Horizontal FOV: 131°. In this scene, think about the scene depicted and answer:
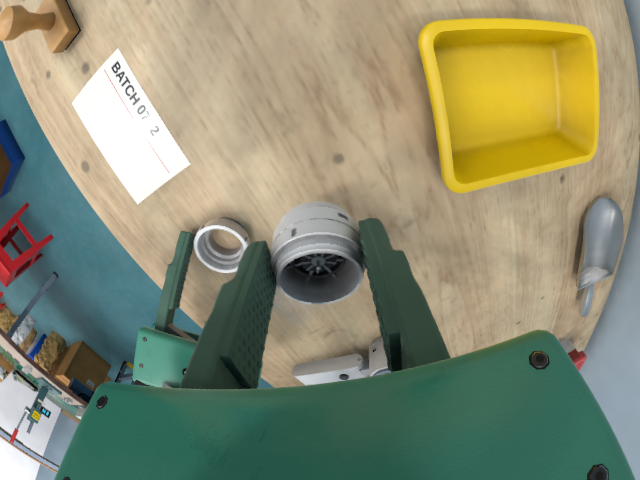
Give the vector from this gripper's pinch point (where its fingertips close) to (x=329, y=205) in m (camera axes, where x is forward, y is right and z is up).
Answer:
(-0.009, 0.007, 0.017)

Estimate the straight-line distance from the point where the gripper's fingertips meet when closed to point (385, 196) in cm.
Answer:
11.0

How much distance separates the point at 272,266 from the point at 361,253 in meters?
0.042

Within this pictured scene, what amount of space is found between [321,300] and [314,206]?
0.048 metres

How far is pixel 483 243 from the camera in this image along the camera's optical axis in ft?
0.857

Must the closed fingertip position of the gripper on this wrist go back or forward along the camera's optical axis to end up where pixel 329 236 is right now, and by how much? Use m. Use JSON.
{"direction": "back", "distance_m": 0.028}

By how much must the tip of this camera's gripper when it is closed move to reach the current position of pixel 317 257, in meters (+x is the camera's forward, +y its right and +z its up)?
(-0.012, 0.001, -0.009)

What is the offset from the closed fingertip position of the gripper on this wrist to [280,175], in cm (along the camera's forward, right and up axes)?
(7.5, -3.0, 5.2)

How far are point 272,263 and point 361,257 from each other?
0.135 feet

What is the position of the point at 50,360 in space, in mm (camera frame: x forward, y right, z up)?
(1722, -2747, -1228)

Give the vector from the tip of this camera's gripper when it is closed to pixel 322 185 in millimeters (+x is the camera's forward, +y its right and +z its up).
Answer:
(81, 4, 44)

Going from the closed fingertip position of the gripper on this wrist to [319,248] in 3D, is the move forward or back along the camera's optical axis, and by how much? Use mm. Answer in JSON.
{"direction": "back", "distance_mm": 32}

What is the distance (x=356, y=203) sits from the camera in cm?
23.6

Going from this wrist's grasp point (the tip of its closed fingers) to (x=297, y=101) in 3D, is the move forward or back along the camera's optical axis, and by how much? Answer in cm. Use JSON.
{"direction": "forward", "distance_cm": 4.3}

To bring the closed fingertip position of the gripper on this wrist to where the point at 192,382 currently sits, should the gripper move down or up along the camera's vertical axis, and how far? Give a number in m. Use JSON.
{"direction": "down", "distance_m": 0.039}

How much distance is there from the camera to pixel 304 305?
0.303 metres

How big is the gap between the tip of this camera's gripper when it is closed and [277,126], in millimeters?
105

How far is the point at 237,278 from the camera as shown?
10.7 centimetres

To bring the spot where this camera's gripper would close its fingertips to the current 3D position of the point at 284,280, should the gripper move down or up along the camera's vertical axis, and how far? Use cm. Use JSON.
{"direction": "down", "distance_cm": 2.0}

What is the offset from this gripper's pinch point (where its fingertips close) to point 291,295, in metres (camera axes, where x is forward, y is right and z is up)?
(-0.010, -0.012, -0.028)
